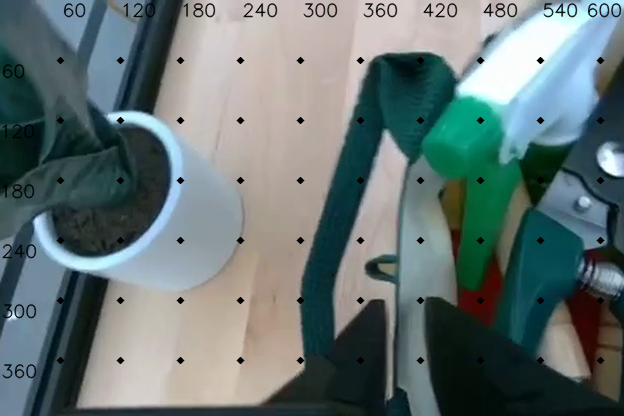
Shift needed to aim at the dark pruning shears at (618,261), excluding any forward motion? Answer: right 0.06 metres and up 0.01 metres
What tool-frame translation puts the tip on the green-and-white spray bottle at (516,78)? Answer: right 0.02 metres, up 0.06 metres and forward 0.00 metres
